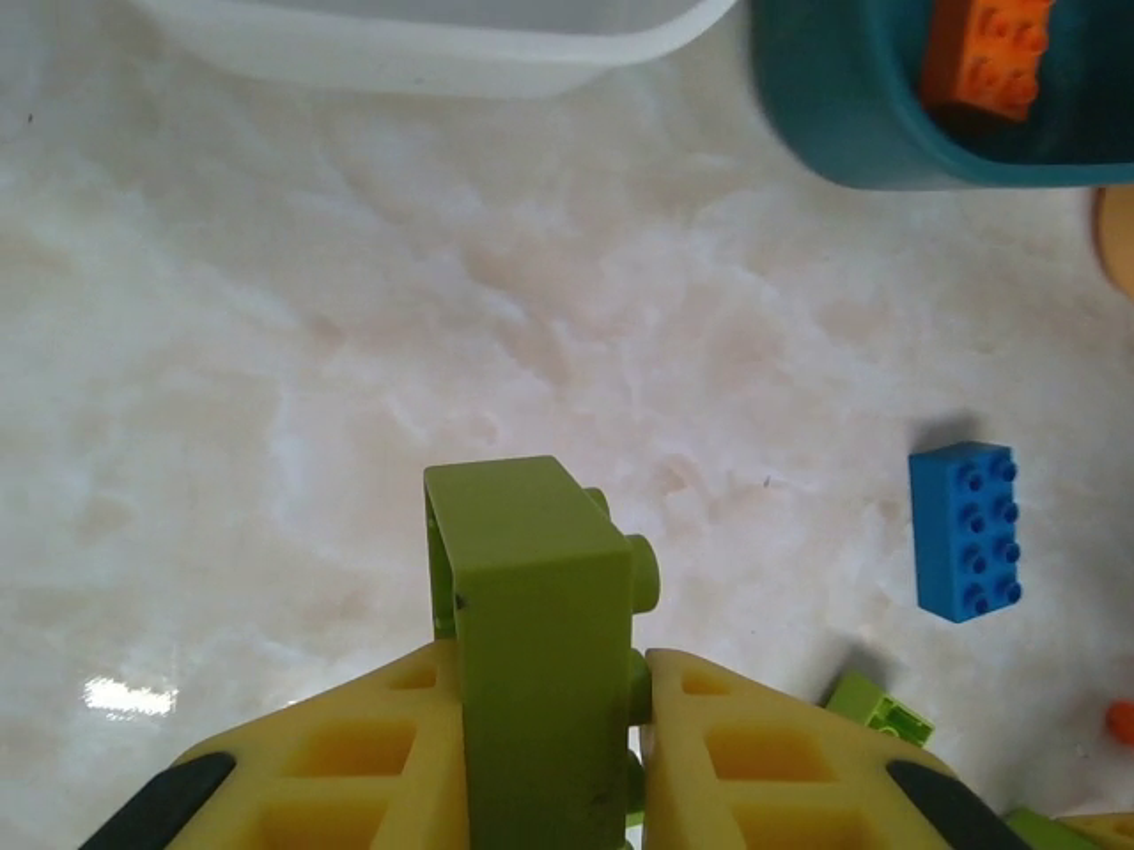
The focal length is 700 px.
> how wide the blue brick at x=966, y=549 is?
3.6 centimeters.
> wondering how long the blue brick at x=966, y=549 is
6.5 centimeters.
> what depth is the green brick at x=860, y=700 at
25.6 centimeters.
